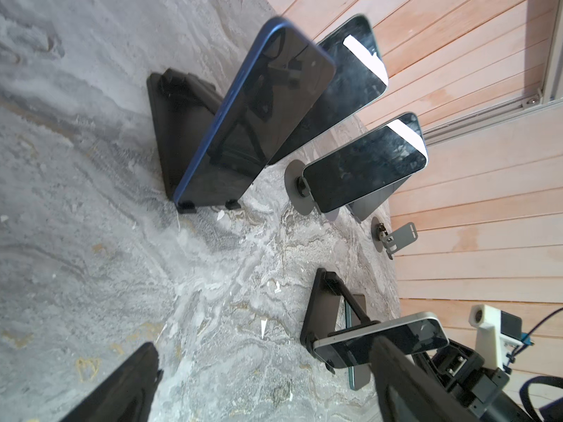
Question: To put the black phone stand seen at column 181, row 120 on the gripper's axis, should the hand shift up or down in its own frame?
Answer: The gripper should go up.

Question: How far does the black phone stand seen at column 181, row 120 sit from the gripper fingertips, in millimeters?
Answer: 215 mm, roughly.

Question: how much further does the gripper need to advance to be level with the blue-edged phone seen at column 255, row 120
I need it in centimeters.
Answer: Approx. 11.3 cm.

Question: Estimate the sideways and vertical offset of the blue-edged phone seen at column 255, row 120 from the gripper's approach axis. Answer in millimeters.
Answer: It's 4 mm left and 70 mm up.

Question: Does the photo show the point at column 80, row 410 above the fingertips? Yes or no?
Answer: No.

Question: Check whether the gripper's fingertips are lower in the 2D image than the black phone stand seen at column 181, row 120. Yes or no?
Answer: Yes.

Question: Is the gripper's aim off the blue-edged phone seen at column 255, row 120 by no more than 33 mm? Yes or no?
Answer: No.

